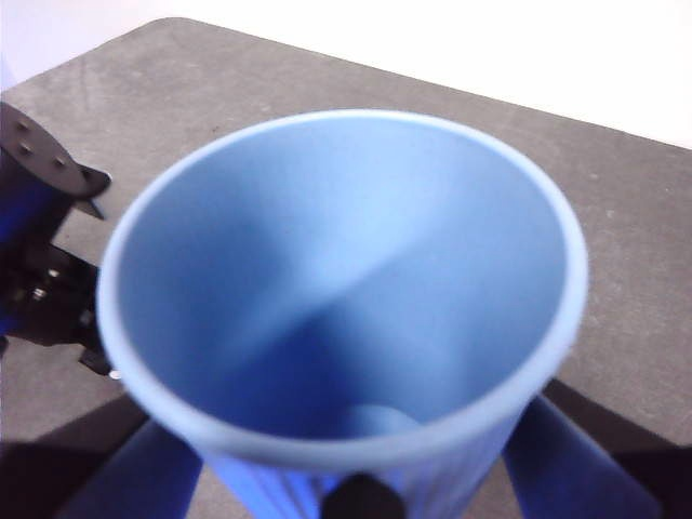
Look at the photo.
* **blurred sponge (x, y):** Can't see any blurred sponge.
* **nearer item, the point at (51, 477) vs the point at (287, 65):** point at (51, 477)
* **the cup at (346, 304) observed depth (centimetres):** 14
